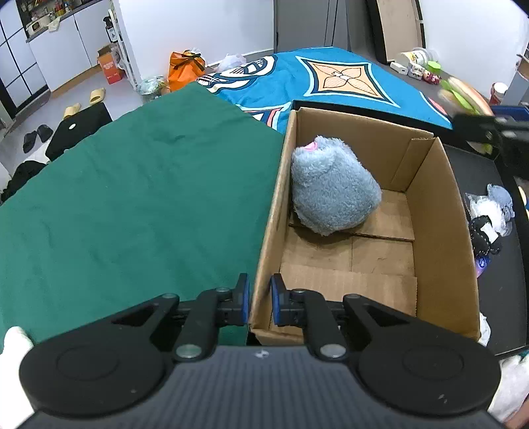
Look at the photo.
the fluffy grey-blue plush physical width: 6.7 cm.
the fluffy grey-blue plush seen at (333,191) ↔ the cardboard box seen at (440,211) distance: 10.3 cm.
